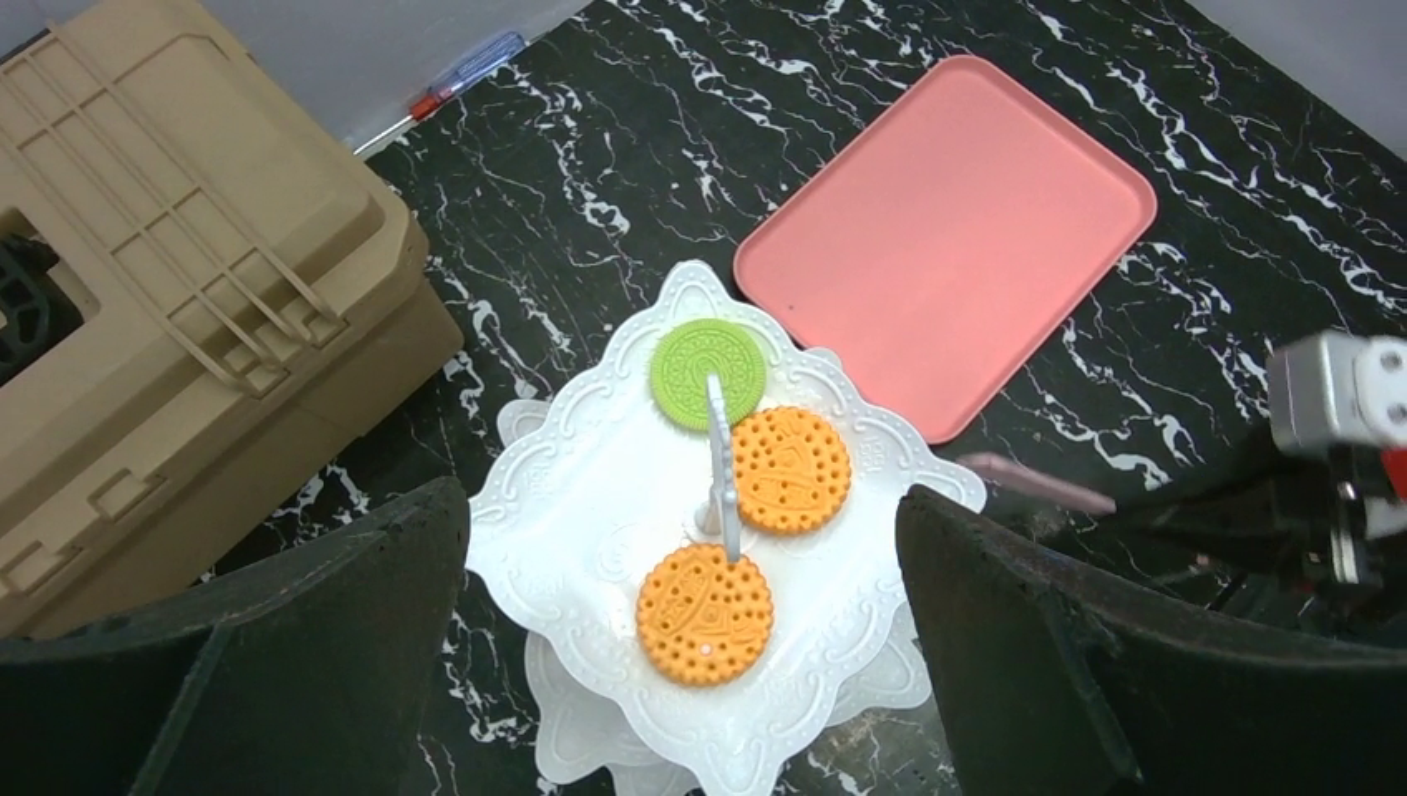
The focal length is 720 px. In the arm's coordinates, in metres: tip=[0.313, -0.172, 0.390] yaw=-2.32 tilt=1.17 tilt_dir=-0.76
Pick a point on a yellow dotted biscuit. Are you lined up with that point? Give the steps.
Yellow dotted biscuit: pixel (705, 596)
Where the gripper would land if lowered straight down: (678, 545)
Offset right in the picture ≈ 0.011 m
Offset up in the picture ≈ -0.017 m
Picture right, in the arm's axes = (cos(yaw), sin(yaw)) = (cos(-2.32), sin(-2.32)) = (-0.681, -0.732)
Picture up, in the arm's axes = (-sin(yaw), cos(yaw)) = (0.732, -0.681)
Move = offset right × picture right + offset up × picture up = 0.011 × (-0.681, -0.732) + (-0.017) × (0.732, -0.681) = (-0.020, 0.004) m
New position = tip + move = (0.313, -0.172) + (-0.020, 0.004) = (0.293, -0.168) m
Length of the move = √((-0.020)² + 0.004²) = 0.02040 m
Lined up (within 0.02 m)? 0.02040 ≥ 0.02, so no
